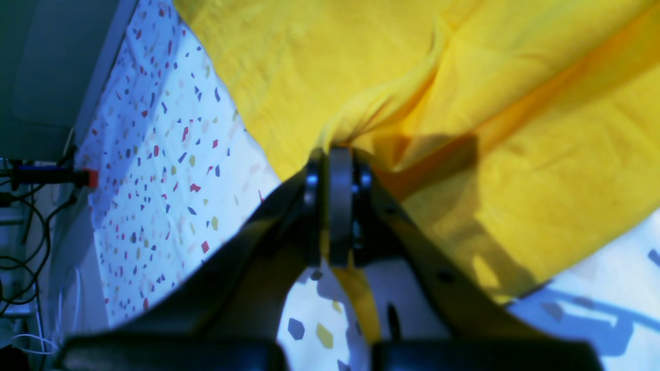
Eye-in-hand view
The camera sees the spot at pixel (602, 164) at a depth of 9.5 cm.
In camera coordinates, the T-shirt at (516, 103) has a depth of 10.8 cm.
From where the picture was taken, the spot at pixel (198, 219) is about 25.1 cm away.
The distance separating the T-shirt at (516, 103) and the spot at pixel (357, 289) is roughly 11.3 cm.
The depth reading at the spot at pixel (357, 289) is 15.0 cm.
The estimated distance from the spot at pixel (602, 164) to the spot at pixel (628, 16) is 4.9 cm.
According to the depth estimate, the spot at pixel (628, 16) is 8.9 cm from the camera.
